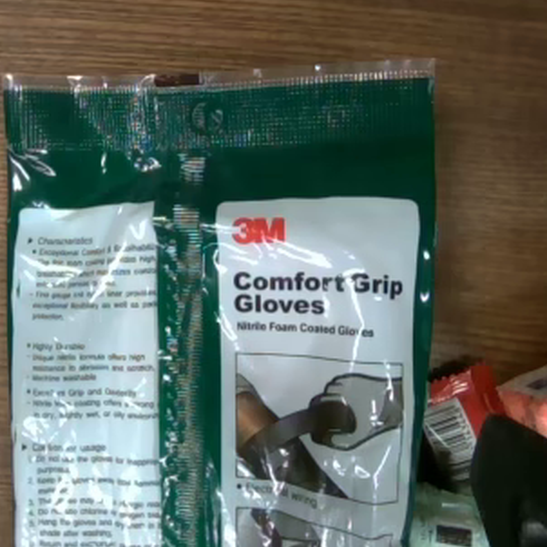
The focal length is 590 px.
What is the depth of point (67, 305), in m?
0.19
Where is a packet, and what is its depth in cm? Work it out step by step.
Location: (221, 225)
Opposite edges: (9, 315), (431, 306)
Span in pixels = sqrt((431 - 9)**2 + (315 - 306)**2) = 422 px
True span ~ 13.3 cm
Depth = focal length * true span / span in pixels = 590 * 13.3 / 422 = 18.6 cm
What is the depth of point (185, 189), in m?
0.19
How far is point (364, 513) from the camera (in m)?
0.16
